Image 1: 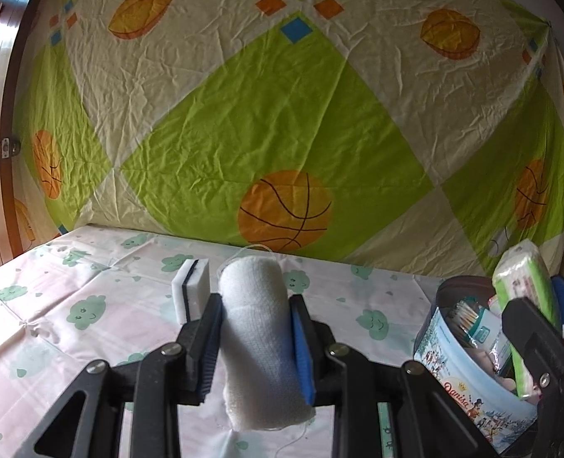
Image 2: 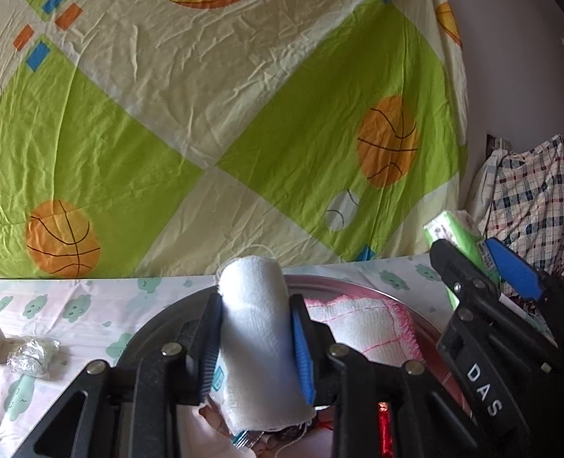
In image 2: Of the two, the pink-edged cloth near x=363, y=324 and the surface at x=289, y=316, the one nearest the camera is the surface at x=289, y=316.
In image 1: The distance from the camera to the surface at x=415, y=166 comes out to 35.8 centimeters.
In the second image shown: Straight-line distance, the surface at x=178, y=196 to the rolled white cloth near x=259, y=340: 28.3 centimeters.
